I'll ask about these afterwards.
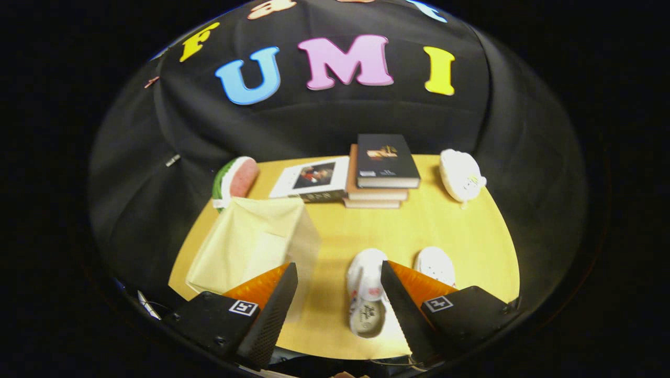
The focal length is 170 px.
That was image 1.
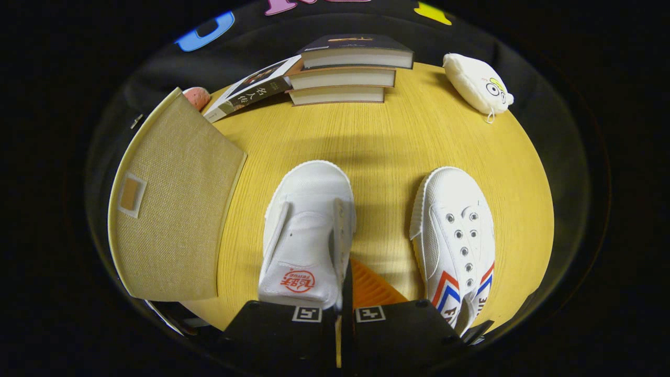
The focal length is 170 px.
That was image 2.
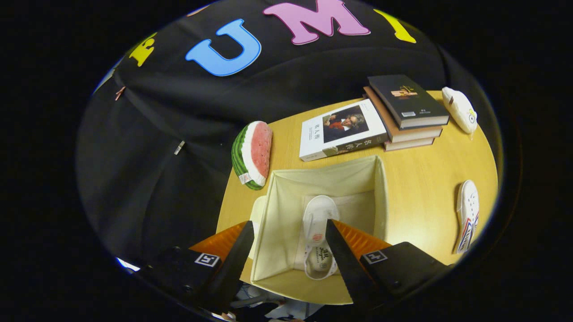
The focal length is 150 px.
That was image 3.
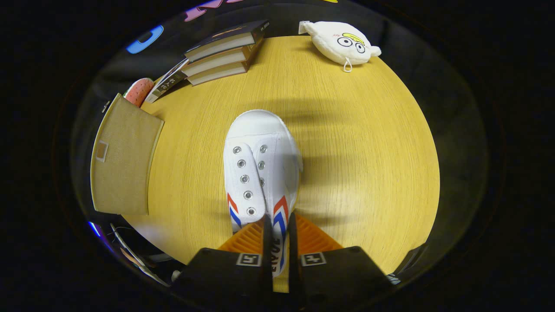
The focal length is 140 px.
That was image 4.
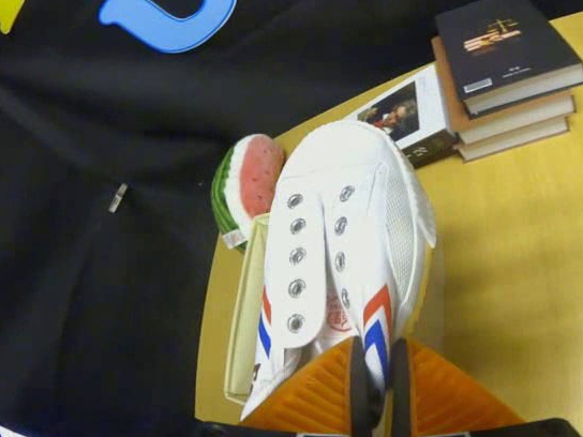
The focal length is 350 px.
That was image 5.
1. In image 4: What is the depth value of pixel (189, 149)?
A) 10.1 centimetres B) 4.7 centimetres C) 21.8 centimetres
C
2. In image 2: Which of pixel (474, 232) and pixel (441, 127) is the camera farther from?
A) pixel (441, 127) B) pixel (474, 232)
A
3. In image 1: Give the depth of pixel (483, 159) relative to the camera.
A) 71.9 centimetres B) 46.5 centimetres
A
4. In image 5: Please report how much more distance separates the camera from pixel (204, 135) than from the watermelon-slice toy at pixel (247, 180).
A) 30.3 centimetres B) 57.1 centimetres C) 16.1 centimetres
A
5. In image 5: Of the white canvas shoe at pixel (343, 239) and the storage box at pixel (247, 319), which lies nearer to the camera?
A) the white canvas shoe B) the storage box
A
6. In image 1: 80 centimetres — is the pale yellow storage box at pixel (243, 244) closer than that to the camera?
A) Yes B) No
A
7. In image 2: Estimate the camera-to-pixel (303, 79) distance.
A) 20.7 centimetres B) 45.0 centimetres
A
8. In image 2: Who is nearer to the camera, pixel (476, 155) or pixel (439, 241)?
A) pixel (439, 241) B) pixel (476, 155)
A
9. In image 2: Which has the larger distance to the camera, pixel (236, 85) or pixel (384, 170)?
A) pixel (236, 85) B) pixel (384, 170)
A
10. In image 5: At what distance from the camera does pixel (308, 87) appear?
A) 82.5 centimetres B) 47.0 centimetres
A
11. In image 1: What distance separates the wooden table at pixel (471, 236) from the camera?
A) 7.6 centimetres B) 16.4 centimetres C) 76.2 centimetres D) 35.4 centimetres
D
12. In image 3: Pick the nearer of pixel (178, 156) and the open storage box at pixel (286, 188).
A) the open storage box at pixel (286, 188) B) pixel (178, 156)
A
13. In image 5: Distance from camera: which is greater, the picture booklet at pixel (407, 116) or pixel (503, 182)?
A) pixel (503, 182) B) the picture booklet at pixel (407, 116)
B
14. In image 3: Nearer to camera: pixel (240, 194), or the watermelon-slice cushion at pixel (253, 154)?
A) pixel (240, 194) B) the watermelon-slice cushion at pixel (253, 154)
B
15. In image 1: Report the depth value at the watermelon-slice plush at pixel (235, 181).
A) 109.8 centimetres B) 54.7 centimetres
B
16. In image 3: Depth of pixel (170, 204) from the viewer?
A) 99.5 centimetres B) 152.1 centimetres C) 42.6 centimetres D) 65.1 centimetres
D
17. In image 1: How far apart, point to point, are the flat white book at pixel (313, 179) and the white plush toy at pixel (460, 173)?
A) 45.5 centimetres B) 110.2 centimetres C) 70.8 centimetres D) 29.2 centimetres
A
